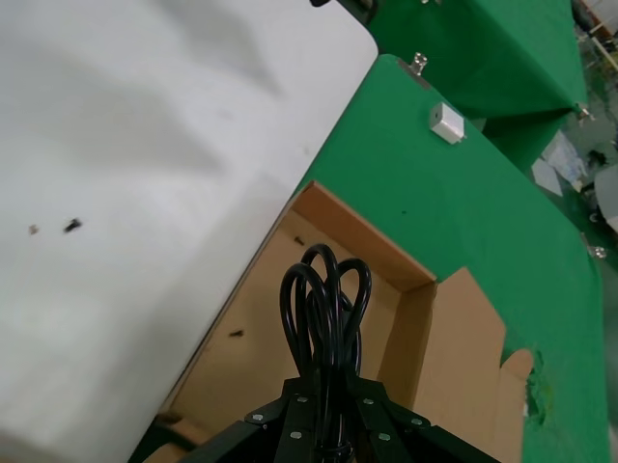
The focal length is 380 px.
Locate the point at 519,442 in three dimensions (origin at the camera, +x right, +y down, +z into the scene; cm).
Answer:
(25.0, 24.9, 44.7)

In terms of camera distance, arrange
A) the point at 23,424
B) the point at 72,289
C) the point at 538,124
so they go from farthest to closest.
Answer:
the point at 538,124
the point at 72,289
the point at 23,424

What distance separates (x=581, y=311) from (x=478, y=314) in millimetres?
347

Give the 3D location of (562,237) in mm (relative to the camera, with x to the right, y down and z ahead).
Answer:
(482, 7, 718)

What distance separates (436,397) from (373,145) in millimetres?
327

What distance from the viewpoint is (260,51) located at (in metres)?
0.480

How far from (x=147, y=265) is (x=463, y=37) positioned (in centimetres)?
104.1

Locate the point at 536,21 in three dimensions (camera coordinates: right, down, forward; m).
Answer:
(0.681, -0.643, 1.131)

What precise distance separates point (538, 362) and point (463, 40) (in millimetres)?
856

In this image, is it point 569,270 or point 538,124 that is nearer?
point 569,270

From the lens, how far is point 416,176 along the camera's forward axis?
1.798 ft

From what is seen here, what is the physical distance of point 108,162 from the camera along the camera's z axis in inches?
12.72

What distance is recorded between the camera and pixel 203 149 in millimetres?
378

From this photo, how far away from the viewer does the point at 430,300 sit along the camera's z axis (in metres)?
0.388

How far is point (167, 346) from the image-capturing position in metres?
0.291

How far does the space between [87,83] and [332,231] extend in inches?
10.66

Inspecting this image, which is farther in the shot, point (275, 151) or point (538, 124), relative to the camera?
point (538, 124)

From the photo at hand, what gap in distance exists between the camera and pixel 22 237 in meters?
0.269

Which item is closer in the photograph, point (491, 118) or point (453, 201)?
point (453, 201)

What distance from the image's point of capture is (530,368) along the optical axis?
1.608 ft

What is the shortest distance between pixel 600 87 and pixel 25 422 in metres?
5.237

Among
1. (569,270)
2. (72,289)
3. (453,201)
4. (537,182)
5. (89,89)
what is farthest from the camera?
(537,182)

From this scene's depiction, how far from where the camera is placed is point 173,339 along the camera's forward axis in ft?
0.967
